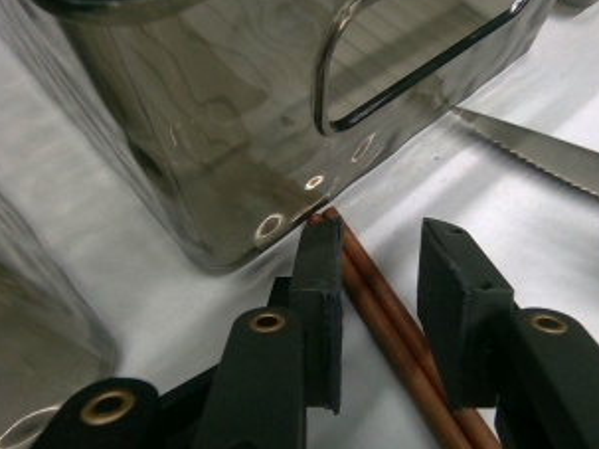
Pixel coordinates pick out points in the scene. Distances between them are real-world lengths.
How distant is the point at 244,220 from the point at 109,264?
43mm

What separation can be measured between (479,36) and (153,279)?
0.367 ft

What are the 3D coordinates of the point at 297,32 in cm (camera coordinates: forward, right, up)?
(6.7, 0.0, 3.0)

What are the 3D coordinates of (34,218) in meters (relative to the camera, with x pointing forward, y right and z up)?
(0.125, -0.072, 0.002)

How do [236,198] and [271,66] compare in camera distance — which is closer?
[271,66]

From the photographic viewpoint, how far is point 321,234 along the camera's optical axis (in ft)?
0.323

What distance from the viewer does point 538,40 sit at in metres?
0.162

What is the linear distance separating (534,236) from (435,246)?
59 millimetres

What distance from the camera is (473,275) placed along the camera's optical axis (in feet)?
0.229

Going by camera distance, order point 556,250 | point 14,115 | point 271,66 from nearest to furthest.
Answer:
point 271,66 < point 556,250 < point 14,115

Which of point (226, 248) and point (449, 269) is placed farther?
point (226, 248)

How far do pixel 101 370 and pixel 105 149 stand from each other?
0.054 m

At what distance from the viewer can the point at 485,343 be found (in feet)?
0.220

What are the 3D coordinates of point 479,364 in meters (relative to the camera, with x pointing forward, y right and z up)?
(0.068, 0.030, -0.023)

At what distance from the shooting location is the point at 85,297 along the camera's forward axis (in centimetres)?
11.4

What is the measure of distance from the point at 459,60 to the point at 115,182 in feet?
0.346

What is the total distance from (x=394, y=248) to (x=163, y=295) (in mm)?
63

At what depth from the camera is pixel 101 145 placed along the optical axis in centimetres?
11.6

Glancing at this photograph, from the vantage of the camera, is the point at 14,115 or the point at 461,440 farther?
the point at 14,115

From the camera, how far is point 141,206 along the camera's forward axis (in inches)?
4.99

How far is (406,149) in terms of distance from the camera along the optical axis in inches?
5.34

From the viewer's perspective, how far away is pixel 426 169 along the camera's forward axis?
5.19 inches

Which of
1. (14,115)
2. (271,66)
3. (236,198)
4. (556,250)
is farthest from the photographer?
(14,115)
